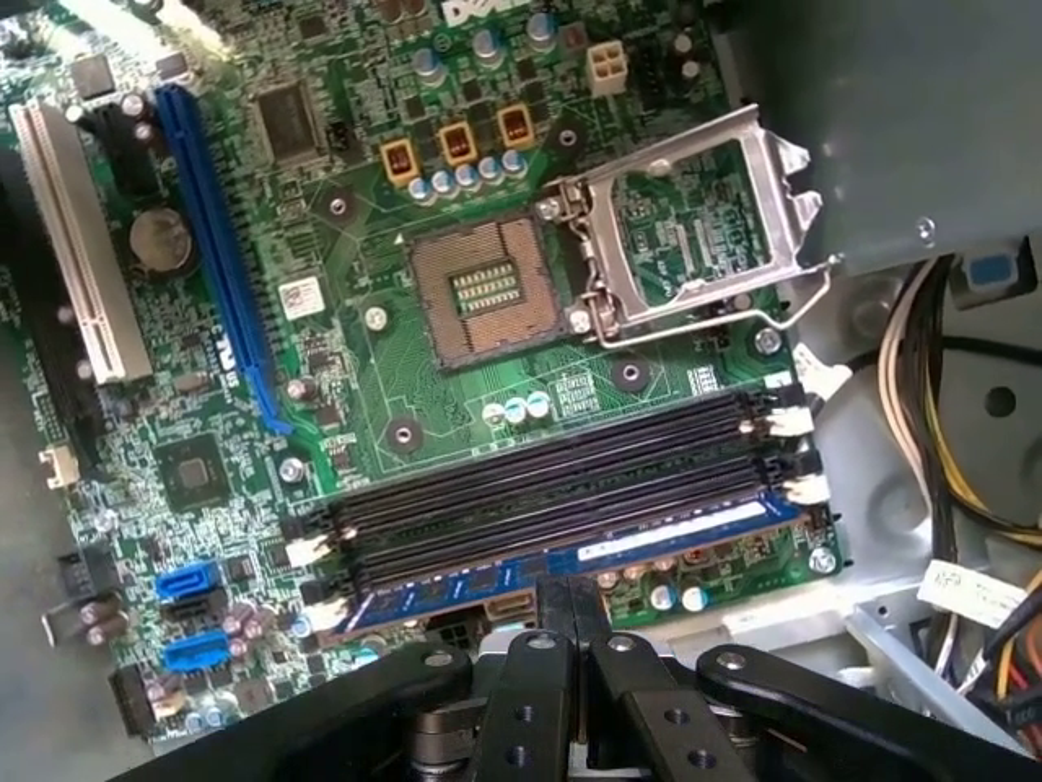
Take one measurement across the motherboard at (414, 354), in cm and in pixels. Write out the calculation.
Real span ~ 25.0 cm
Endpoints: (23, 375), (785, 336)
Span in the image = sqrt((785 - 23)**2 + (375 - 336)**2) = 763 px
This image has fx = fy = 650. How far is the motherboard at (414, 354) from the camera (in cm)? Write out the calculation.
Distance = focal length * real span / span in the image = 650 * 25.0 / 763 = 21.3 cm
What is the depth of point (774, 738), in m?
0.099
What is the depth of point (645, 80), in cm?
19.3
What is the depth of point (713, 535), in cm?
17.1
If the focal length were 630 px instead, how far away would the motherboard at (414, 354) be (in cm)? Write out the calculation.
Distance = focal length * real span / span in the image = 630 * 25.0 / 763 = 20.6 cm
